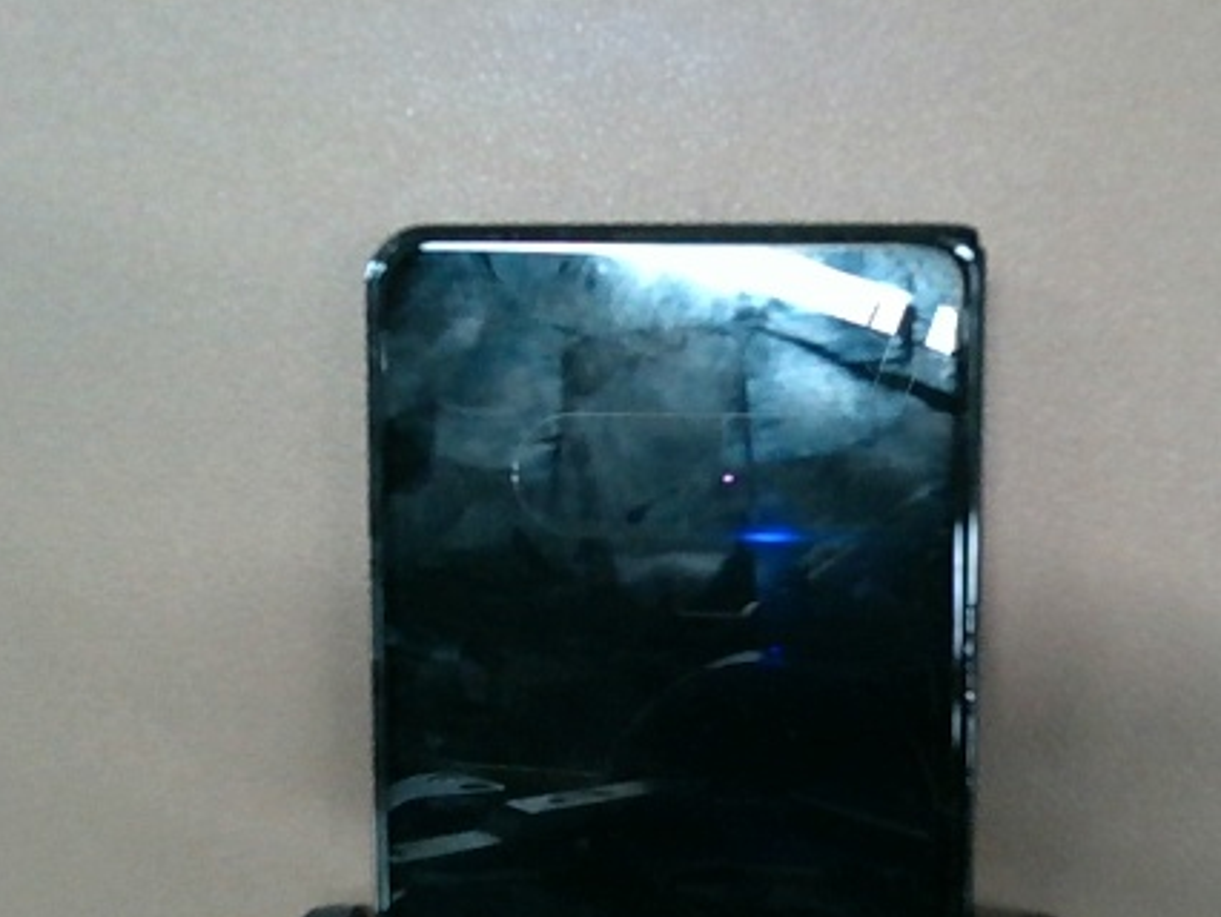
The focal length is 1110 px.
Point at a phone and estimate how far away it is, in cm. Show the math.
Pixel: (674, 457)
Edges: (376, 725), (973, 725)
Apparent span = 973 - 376 = 597 px
Physical span ~ 7.1 cm
Depth = focal length * physical span / apparent span = 1110 * 7.1 / 597 = 13.2 cm
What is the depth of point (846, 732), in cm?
13.0
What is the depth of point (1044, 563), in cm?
13.9
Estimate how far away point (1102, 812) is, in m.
0.14
